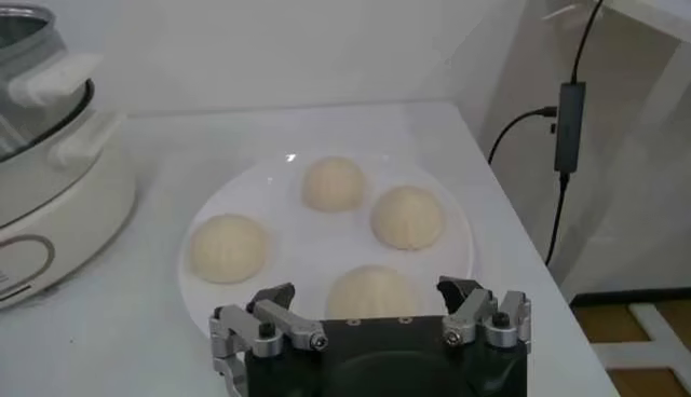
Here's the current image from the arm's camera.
Query: From this vantage point, how far off is point (576, 241)?
[a] 82.4 cm
[b] 125.1 cm
Result: [a]
Query: distance camera point (605, 27)
[a] 30.5 cm
[b] 50.5 cm
Result: [b]
Query: Let me know the depth of point (298, 262).
[a] 39.1 cm
[b] 146.5 cm
[c] 75.7 cm
Result: [a]
Query: Which one is closer up, point (52, 304) or point (593, 98)?
[a] point (593, 98)
[b] point (52, 304)
Result: [b]
Query: Please determine how far apart point (605, 27) and point (593, 98) are.
[a] 25.3 cm
[b] 11.7 cm
[c] 54.5 cm
[d] 117.7 cm
Result: [b]
Query: Next, the distance between point (52, 304) and point (298, 262).
[a] 25.6 cm
[b] 15.2 cm
Result: [a]
